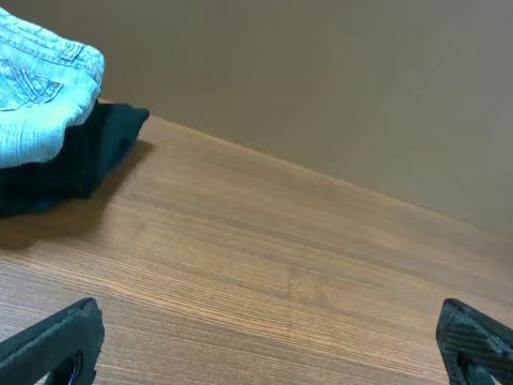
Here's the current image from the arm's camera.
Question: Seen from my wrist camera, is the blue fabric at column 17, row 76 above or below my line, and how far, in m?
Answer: up by 0.025

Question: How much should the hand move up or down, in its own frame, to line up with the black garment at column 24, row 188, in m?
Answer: down by 0.049

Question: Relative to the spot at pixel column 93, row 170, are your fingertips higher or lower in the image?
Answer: lower

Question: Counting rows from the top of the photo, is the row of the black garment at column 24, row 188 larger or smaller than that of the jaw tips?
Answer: smaller

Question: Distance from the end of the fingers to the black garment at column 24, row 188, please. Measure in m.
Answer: 0.280

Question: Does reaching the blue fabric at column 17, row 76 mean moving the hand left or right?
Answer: left

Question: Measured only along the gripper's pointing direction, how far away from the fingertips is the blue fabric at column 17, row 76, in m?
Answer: 0.295

